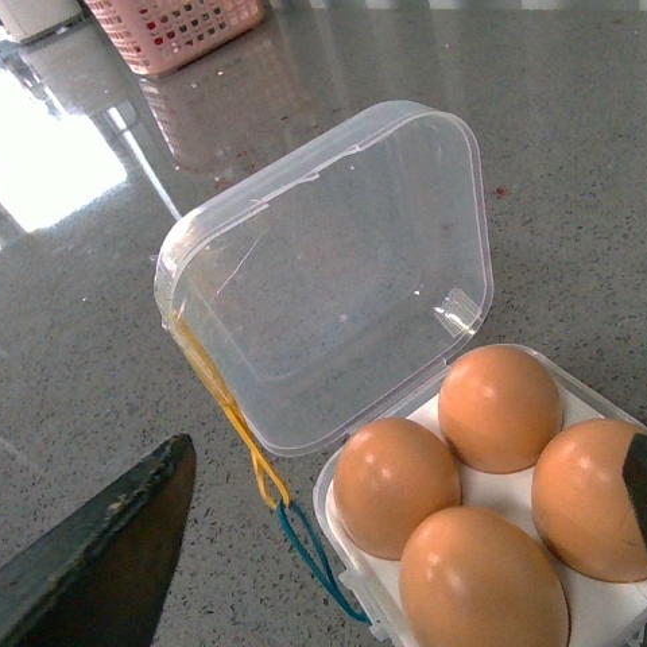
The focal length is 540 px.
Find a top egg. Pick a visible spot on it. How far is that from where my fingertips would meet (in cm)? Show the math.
Where the fingertips would meet: at (398, 450), depth ≈ 10.0 cm
Top egg: at (499, 398), depth ≈ 17.4 cm
Forward = object depth - fingertip depth = 17.4 - 10.0 = 7.4 cm
Right of the fingertips ≈ 3.8 cm
Down from the fingertips ≈ 0.0 cm
Straight-line distance = √(forward² + right² + down²) = √(7.4² + 3.8² + 0.0²) = 8.3 cm
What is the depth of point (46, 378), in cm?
36.1
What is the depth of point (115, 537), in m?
0.074
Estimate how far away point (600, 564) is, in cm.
14.1
